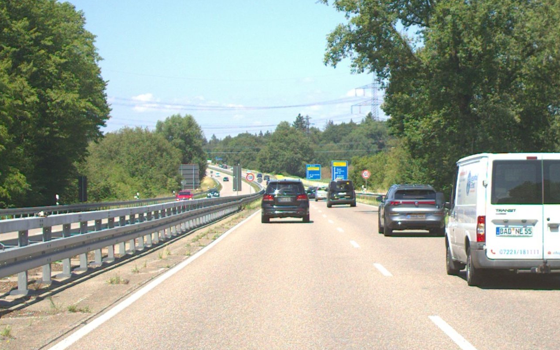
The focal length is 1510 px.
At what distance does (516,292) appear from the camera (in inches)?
883

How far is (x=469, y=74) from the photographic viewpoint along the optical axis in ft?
256

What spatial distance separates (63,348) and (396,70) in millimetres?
64927

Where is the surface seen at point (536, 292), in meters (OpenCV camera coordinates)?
(3.83, 1.75, 22.42)

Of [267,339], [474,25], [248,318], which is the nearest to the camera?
[267,339]

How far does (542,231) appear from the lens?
20447 millimetres

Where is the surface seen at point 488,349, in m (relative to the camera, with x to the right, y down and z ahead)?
(1.98, 1.65, 14.29)

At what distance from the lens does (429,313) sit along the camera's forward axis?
1850 cm

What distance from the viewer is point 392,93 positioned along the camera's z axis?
260 ft

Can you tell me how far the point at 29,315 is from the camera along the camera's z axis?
1833 centimetres

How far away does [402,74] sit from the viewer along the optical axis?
77.9 metres

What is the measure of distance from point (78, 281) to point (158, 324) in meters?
7.89

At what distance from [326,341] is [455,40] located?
188 feet

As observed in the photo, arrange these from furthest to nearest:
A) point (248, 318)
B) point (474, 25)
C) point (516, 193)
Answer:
1. point (474, 25)
2. point (516, 193)
3. point (248, 318)

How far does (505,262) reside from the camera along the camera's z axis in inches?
803

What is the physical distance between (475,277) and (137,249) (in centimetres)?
1084

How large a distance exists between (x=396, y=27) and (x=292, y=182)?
63.7 feet

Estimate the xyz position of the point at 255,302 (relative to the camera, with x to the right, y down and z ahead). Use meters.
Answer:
(-0.33, 1.71, 20.46)

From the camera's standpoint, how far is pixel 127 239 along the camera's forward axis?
2836 cm

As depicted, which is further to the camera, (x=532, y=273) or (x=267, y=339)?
(x=532, y=273)

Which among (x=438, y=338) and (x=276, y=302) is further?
(x=276, y=302)

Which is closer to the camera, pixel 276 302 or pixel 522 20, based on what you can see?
pixel 276 302

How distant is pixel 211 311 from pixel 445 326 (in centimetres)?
336
